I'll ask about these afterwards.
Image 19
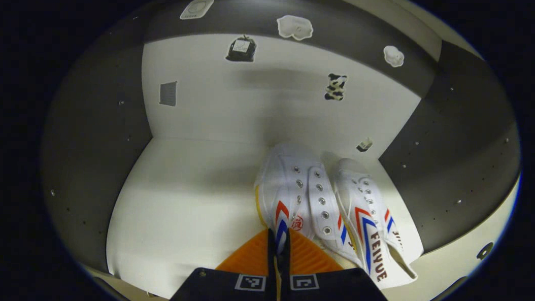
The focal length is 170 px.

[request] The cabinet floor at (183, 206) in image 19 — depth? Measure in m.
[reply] 0.152 m
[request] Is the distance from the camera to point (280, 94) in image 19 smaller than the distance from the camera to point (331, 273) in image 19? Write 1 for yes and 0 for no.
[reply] 0
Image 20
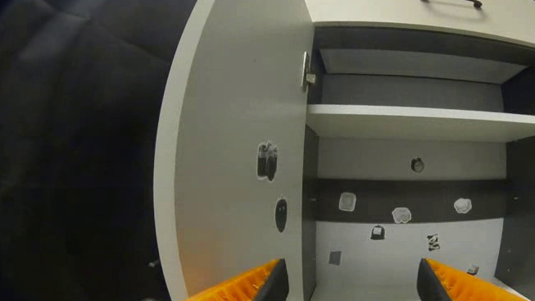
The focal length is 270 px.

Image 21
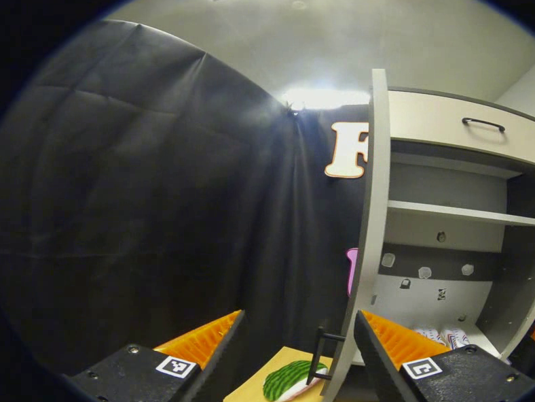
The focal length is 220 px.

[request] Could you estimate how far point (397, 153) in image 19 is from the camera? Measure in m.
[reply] 0.249 m
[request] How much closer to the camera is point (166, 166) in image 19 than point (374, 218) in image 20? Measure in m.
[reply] 0.347 m
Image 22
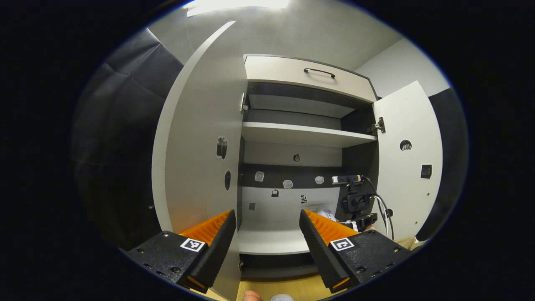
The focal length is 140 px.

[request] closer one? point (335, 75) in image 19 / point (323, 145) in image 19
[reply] point (335, 75) in image 19
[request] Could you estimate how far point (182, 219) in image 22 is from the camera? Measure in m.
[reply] 0.077 m
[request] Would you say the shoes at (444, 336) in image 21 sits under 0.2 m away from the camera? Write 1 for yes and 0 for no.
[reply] 0
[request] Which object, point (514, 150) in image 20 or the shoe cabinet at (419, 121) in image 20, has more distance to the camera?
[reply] point (514, 150) in image 20
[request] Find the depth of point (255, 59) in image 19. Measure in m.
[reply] 0.171 m
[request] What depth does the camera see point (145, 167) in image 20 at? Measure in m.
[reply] 0.589 m
